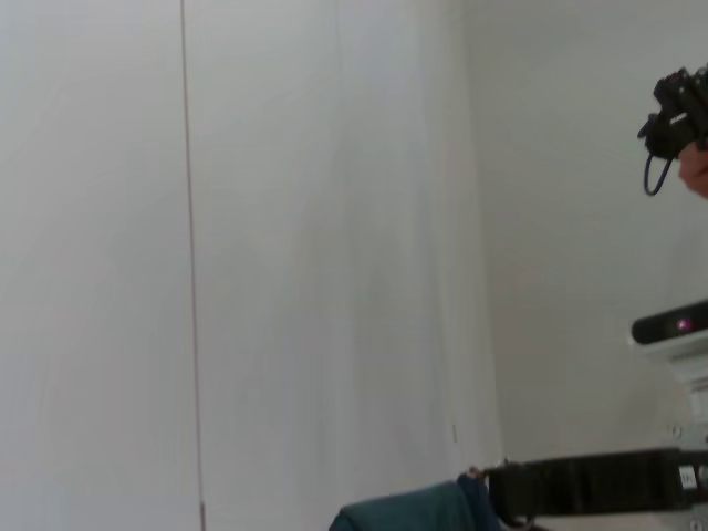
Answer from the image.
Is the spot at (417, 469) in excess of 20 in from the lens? yes
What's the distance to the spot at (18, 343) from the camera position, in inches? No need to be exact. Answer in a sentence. The spot at (18, 343) has a depth from the camera of 17 in.
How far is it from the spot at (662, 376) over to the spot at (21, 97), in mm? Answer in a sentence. A string stretched from the spot at (662, 376) to the spot at (21, 97) would measure 1391 mm.
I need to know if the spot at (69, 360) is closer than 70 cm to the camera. yes
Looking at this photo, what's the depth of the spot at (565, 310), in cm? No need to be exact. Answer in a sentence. Relative to the camera, the spot at (565, 310) sits at a depth of 156 cm.
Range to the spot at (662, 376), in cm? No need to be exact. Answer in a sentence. The distance between the lens and the spot at (662, 376) is 147 cm.
